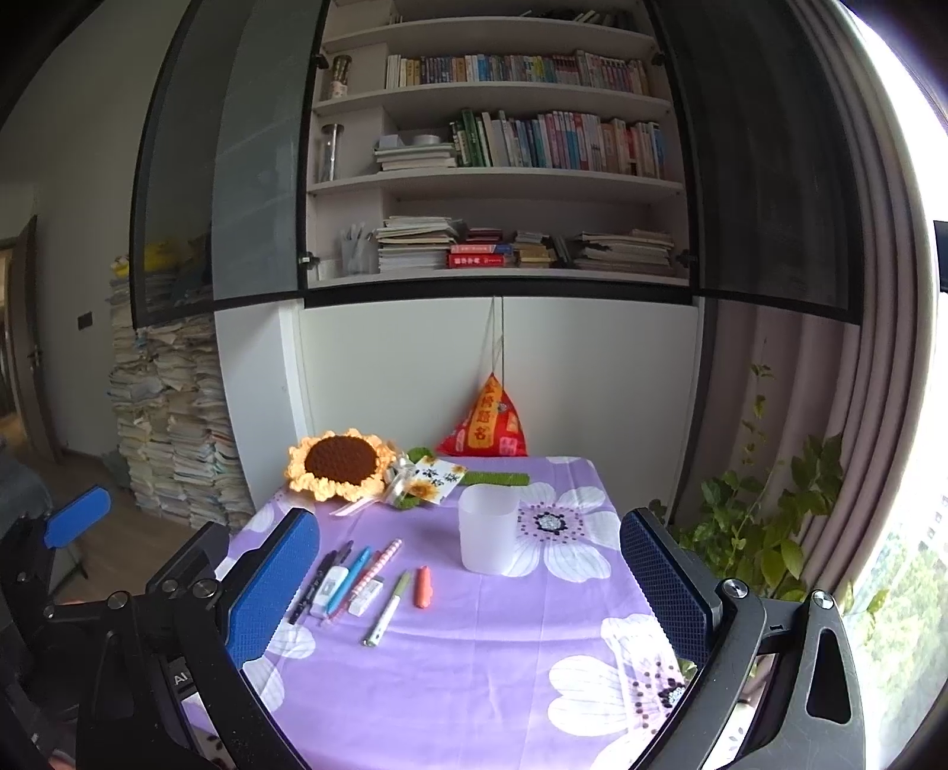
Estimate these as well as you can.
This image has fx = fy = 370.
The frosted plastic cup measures 6.6 cm across.
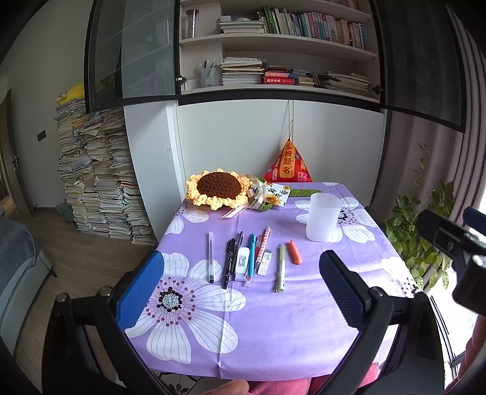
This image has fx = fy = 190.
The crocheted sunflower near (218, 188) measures 19.4 cm across.
